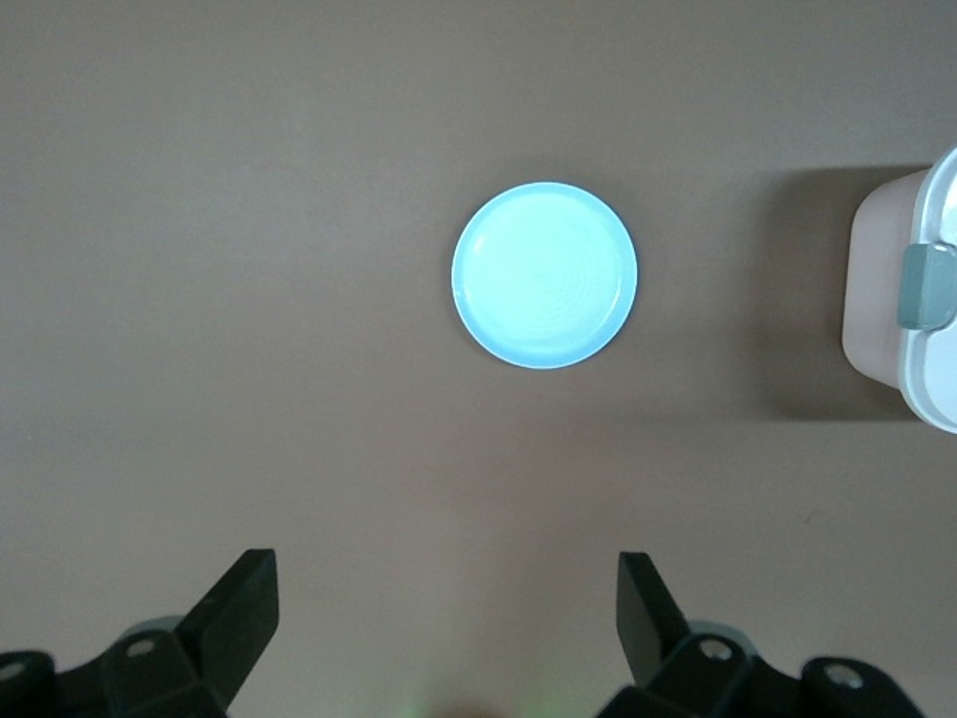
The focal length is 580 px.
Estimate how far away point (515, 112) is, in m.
0.574
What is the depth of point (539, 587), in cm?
66.0
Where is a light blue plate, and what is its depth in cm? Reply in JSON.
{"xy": [546, 262], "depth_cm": 59.0}
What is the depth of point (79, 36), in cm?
58.1
